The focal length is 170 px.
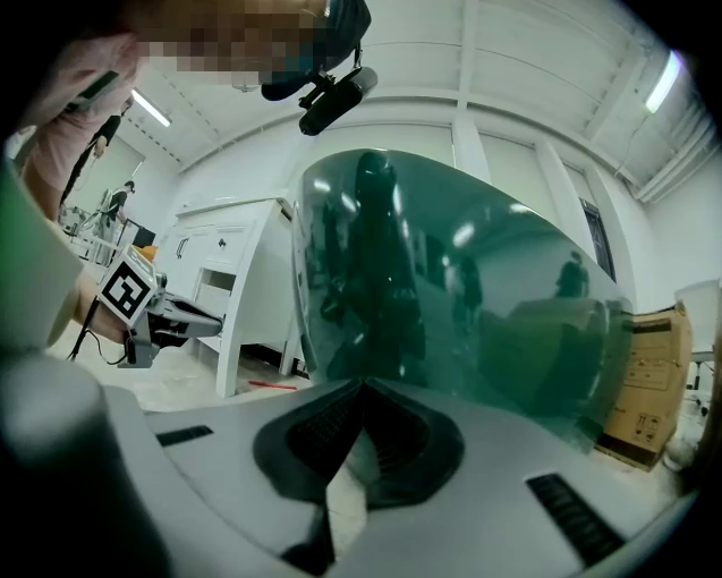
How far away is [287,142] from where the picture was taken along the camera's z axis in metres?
1.466

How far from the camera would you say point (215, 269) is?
567 mm

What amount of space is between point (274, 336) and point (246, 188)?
1.565 metres

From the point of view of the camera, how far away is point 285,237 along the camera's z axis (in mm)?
708

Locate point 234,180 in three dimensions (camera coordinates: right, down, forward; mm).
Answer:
(-1419, -1217, 1490)

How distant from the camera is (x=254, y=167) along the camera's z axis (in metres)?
1.468

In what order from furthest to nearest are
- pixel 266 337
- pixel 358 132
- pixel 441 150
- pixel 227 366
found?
pixel 358 132, pixel 441 150, pixel 266 337, pixel 227 366

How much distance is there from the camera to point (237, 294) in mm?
519

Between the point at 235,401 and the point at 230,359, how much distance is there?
0.503ft

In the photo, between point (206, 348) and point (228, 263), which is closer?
point (228, 263)

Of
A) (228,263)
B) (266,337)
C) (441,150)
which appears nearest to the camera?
(228,263)

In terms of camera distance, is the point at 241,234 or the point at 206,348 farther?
the point at 206,348

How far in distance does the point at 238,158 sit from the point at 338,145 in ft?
4.341

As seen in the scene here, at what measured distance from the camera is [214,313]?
550 mm

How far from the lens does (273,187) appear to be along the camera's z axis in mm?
1312

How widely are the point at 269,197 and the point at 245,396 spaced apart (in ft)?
2.536

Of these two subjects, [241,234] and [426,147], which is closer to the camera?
[241,234]

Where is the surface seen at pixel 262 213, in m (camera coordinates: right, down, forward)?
(-0.378, -0.290, 0.580)

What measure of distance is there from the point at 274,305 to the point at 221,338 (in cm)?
27.5

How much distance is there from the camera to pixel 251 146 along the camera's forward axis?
1618 millimetres

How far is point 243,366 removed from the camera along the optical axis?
0.763 m

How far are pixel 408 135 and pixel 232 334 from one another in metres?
2.149

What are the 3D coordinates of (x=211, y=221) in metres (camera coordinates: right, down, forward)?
(-0.719, -0.328, 0.647)
